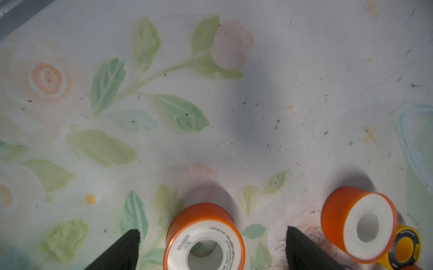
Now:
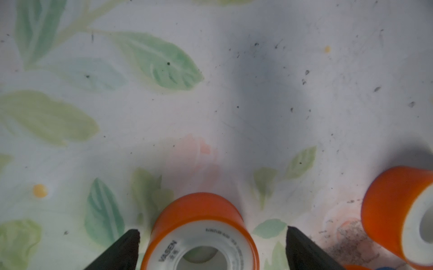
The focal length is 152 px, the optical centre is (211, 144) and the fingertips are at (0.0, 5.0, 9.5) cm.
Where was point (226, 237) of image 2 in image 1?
[223, 233]
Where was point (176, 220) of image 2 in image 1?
[189, 220]
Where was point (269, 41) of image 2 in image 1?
[253, 101]
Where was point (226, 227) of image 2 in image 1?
[223, 226]
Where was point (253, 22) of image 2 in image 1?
[242, 89]
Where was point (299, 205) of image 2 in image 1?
[275, 214]
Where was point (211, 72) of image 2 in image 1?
[214, 120]
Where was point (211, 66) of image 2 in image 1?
[214, 116]
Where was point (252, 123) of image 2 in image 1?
[242, 154]
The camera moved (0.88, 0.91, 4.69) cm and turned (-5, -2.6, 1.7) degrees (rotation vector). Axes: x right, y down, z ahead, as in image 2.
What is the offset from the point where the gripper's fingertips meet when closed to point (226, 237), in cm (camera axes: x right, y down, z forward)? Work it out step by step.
Match in image 1: (223, 233)
Lens distortion: small
Without the rotation = (223, 233) rotated by (5, 2.6, -1.7) degrees = (232, 216)
Parallax in y = 216 − 237 = -21 px
Pixels from centre = 216 − 144 = 72 px
Depth = (focal length × move down − pixels from centre × move ahead) / parallax = (152 × 0.91 − 72 × 4.69) / (-21) = (138.32 − 337.68) / (-21) = -199.36 / (-21) = 9.5 cm
Right of the camera ≈ 1.0 cm
Down from the camera ≈ 5.4 cm
From the fingertips = (right, down, depth) − fingertips = (1.0, 5.4, 9.5) − (0.0, 5.0, 9.5) = (1.0, 0.4, 0.0) cm
If I closed now, would that point be between the fingertips? yes
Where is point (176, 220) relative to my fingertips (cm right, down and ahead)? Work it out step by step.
Match in image 1: (189, 220)
Lens distortion: small
Without the rotation = (189, 220) rotated by (5, 2.6, -1.7) degrees = (199, 204)
Parallax in x = 199 − 176 = 23 px
Pixels from centre = 199 − 211 = -12 px
Depth = (focal length × move right − pixels from centre × move ahead) / parallax = (152 × 0.88 − (-12) × 4.69) / 23 = (133.76 − (-56.28)) / 23 = 190.04 / 23 = 8.3 cm
Right of the camera ≈ -1.9 cm
Down from the camera ≈ 3.9 cm
From the fingertips = (right, down, depth) − fingertips = (-1.9, 3.9, 8.3) − (0.0, 5.0, 9.5) = (-1.9, -1.1, -1.2) cm
If I closed now, would that point be between the fingertips? maybe
